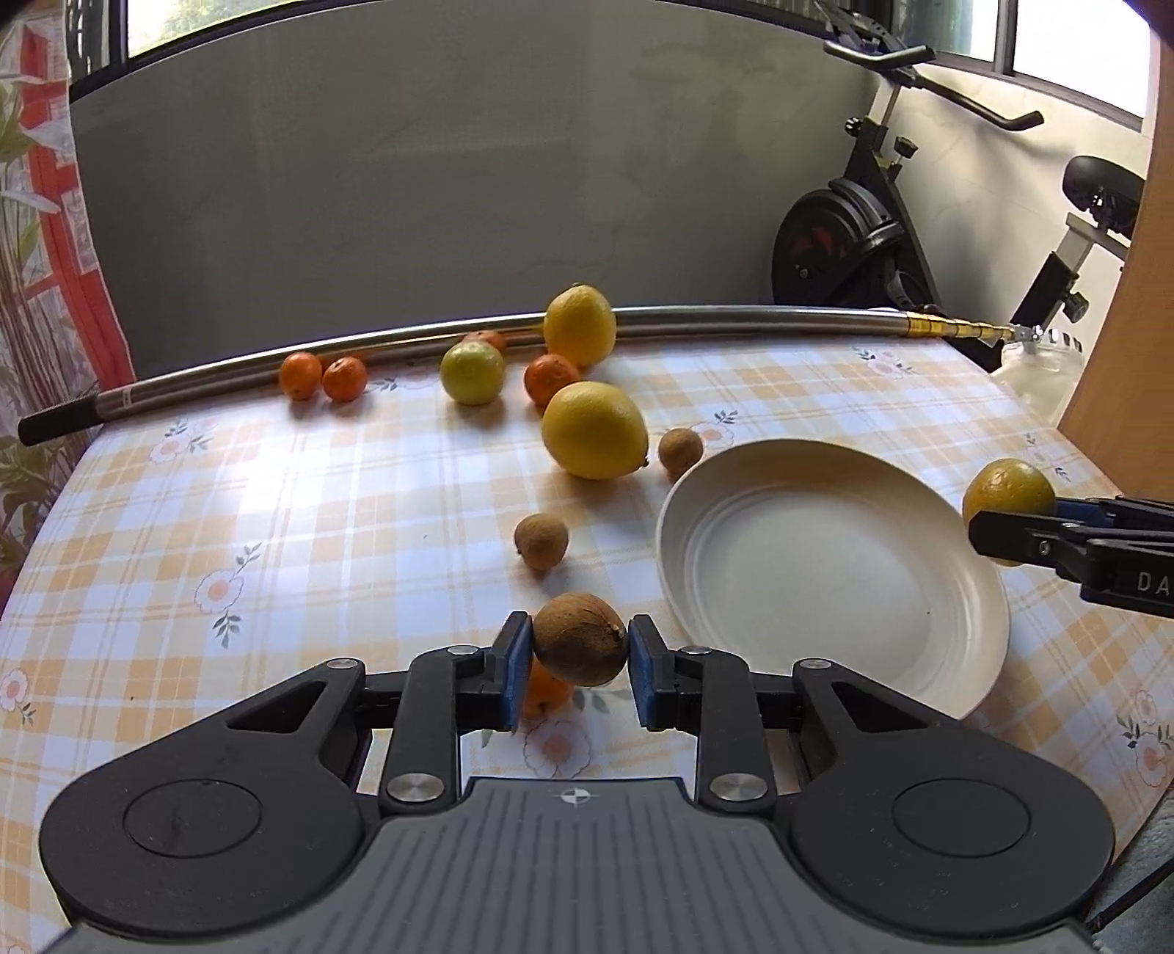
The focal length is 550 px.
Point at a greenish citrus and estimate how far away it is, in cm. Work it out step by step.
Location: (472, 372)
Edge pixels: (439, 370), (505, 370)
Apparent span = 505 - 439 = 66 px
Real span ≈ 4.6 cm
Depth = focal length × real span / apparent span = 550 × 4.6 / 66 = 38.3 cm
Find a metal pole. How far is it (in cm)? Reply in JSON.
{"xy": [734, 321], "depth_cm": 48.2}
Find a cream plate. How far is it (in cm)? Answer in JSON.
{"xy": [954, 660], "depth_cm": 21.8}
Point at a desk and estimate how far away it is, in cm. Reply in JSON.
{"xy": [293, 528], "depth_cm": 28.9}
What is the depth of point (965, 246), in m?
1.013
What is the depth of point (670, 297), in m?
1.532
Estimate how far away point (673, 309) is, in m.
0.468
